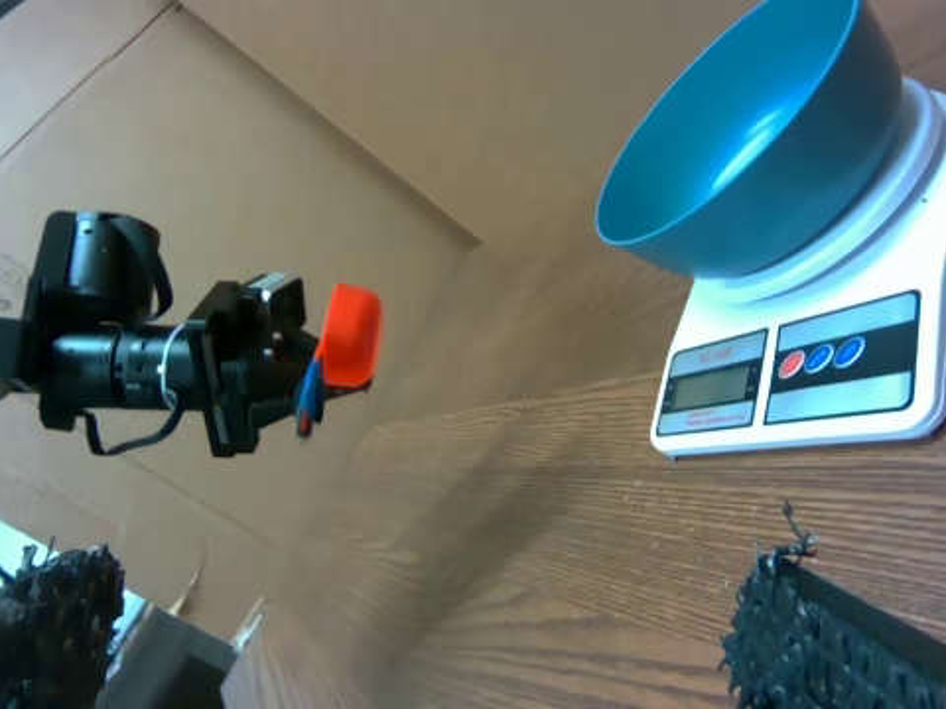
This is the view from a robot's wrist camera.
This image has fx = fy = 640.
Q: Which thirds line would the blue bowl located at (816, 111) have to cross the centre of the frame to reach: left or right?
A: left
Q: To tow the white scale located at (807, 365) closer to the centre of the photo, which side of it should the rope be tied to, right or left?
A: left
